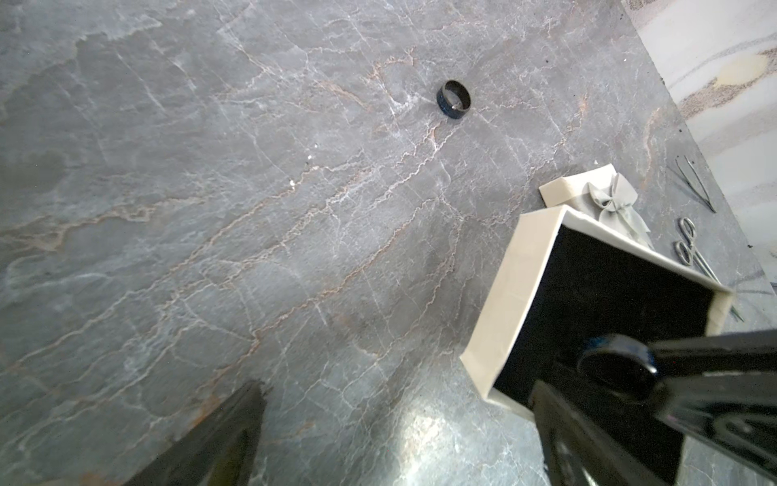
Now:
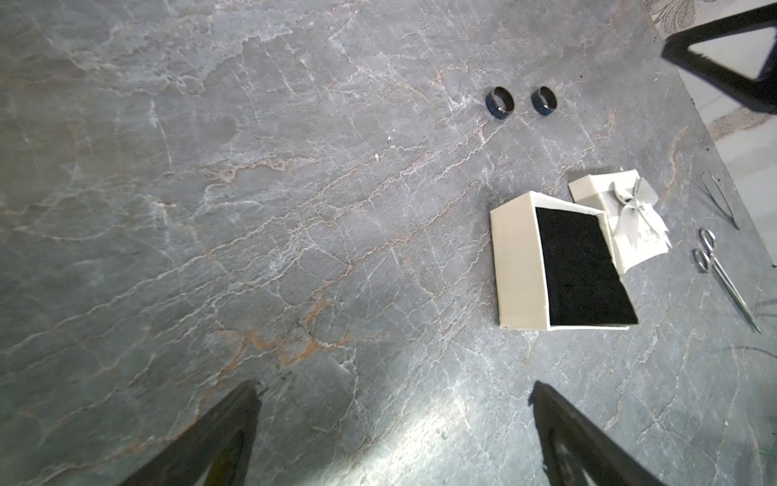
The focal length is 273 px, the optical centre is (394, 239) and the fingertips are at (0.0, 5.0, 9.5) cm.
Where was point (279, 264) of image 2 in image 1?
[141, 360]
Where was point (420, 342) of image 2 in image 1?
[360, 424]
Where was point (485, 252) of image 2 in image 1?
[443, 286]
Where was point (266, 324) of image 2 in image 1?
[119, 455]
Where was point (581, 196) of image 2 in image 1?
[555, 202]
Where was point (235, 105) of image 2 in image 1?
[63, 134]
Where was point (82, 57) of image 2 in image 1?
out of view
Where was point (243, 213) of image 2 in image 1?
[77, 294]
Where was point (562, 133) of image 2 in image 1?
[529, 128]
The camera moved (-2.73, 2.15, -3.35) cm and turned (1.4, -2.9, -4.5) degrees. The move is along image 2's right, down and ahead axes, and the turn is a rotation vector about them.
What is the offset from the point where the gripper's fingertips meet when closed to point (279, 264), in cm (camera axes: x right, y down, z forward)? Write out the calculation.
In image 1: (141, 360)
Lens distortion: small
Corrected for the turn = (141, 360) rotated by (-1.4, 2.9, 4.5) degrees = (155, 343)
Shift in x = 155 - 279 = -124 px
Pixels from centre = 155 - 394 = -239 px
Depth = (focal length * move right - pixels from centre * move ahead) / shift = (273 * (-2.73) - (-239) * (-3.35)) / (-124) = (-745.29 - 800.65) / (-124) = -1545.94 / (-124) = 12.5 cm
Right of the camera = (x - centre x) * depth / focal length = (279 - 394) * 12.5 / 273 = -5.3 cm
Down from the camera = (y - centre y) * depth / focal length = (264 - 239) * 12.5 / 273 = 1.1 cm
From the fingertips = (right, down, depth) - fingertips = (-5.3, 1.1, 12.5) - (0.0, 5.0, 9.5) = (-5.3, -3.9, 3.0) cm
Is that point where the fingertips would close? no
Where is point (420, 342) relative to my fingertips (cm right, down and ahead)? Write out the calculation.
In image 1: (360, 424)
Lens distortion: small
Corrected for the turn = (360, 424) rotated by (-1.4, 2.9, 4.5) degrees = (359, 430)
Shift in y = 430 - 342 = 88 px
Pixels from centre = 430 - 239 = 191 px
Depth = (focal length * move down - pixels from centre * move ahead) / shift = (273 * 2.15 - 191 * (-3.35)) / 88 = (586.95 - (-639.85)) / 88 = 1226.8 / 88 = 13.9 cm
Right of the camera: about 1.3 cm
Down from the camera: about 4.9 cm
From the fingertips = (right, down, depth) - fingertips = (1.3, 4.9, 13.9) - (0.0, 5.0, 9.5) = (1.3, -0.1, 4.4) cm
Is that point where the fingertips would close? no
